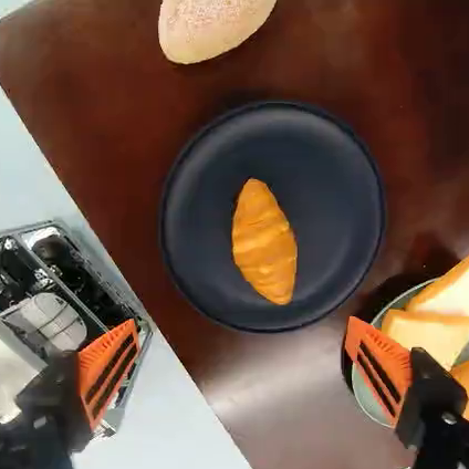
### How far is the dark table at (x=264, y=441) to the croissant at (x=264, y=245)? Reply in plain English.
The dark table at (x=264, y=441) and the croissant at (x=264, y=245) sit about 325 millimetres from each other.

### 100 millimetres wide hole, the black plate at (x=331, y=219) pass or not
no

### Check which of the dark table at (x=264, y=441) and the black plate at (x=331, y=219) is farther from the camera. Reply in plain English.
Of the dark table at (x=264, y=441) and the black plate at (x=331, y=219), the one farther from the camera is the dark table.

